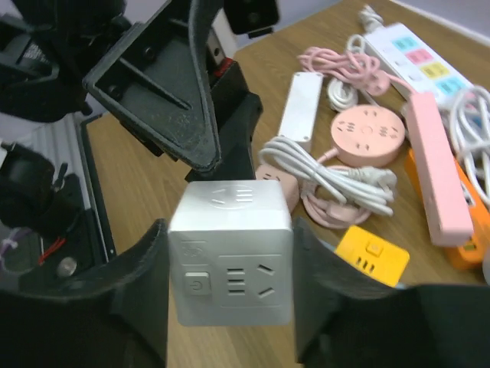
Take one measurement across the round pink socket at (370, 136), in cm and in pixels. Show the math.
Real size ~ 9.7 cm
Edges: (331, 136), (404, 136)
Size in the image = 404 - 331 = 73 px
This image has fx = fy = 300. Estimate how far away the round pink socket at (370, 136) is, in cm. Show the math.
Depth = focal length * real size / size in the image = 300 * 9.7 / 73 = 39.9 cm
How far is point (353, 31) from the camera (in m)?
0.609
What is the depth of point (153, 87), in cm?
17.2
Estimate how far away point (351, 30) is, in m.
0.614
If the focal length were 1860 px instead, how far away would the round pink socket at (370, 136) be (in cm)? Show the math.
Depth = focal length * real size / size in the image = 1860 * 9.7 / 73 = 247.2 cm
